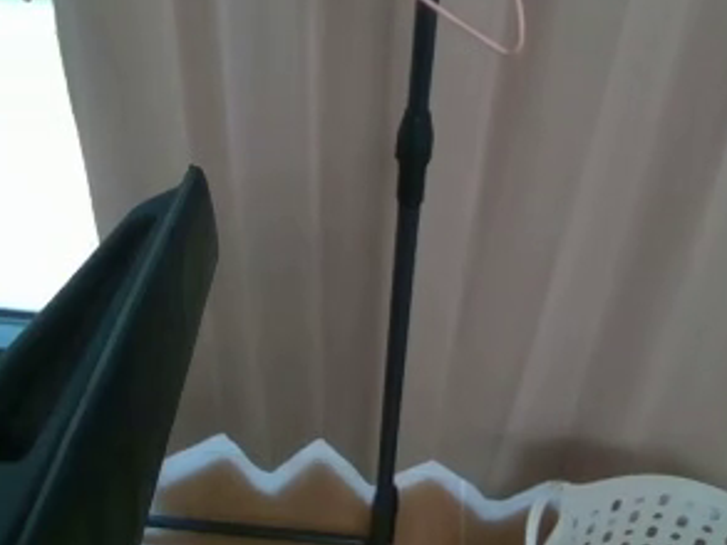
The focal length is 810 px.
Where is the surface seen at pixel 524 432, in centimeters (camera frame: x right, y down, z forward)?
(26.2, 25.7, 128.7)

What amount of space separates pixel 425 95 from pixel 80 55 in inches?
18.21

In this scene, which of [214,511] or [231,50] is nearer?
[231,50]

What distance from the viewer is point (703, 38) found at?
2.780 feet

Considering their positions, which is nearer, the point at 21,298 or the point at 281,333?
the point at 281,333

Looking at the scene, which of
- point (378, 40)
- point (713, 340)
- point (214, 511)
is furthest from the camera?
point (214, 511)

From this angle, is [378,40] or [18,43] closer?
[378,40]

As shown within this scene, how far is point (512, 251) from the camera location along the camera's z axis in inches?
42.86

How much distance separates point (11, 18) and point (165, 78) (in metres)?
0.40

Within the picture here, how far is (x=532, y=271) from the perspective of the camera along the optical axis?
1082 mm

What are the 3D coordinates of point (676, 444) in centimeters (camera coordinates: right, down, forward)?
(50.8, 28.0, 127.5)

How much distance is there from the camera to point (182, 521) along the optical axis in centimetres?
134.4

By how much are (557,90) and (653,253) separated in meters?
0.28

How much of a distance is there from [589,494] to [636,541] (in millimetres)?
168

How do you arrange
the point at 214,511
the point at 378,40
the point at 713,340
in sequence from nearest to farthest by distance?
the point at 378,40 → the point at 713,340 → the point at 214,511

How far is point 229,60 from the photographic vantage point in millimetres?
911

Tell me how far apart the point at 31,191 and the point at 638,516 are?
1113 mm

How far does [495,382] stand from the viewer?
4.078 ft

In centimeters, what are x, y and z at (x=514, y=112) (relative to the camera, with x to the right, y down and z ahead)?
(18.7, -19.5, 96.8)

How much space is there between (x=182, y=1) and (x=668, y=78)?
55.9 centimetres

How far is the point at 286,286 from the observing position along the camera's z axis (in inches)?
45.65

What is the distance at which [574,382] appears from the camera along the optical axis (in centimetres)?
123.1

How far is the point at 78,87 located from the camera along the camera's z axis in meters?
0.97
